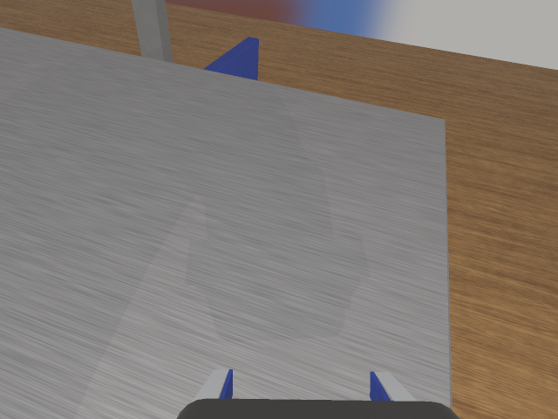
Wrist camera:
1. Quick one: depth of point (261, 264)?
27.7 cm
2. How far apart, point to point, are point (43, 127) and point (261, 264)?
30.9 cm
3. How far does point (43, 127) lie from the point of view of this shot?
40.0 cm
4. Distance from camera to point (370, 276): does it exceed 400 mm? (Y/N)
N
